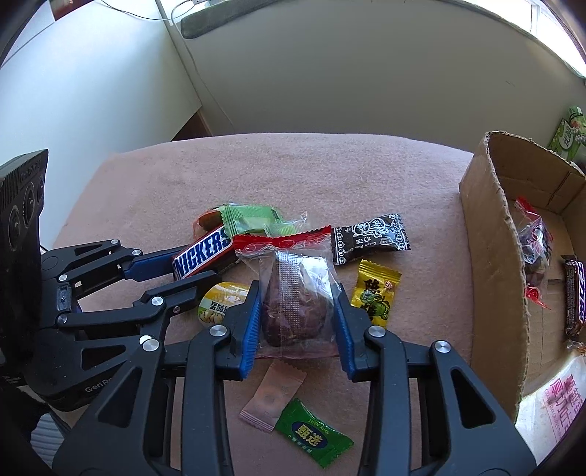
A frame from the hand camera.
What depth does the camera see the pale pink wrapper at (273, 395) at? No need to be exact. approximately 107 mm
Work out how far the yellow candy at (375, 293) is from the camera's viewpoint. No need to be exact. approximately 120 mm
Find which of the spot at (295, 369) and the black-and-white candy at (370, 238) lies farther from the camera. the black-and-white candy at (370, 238)
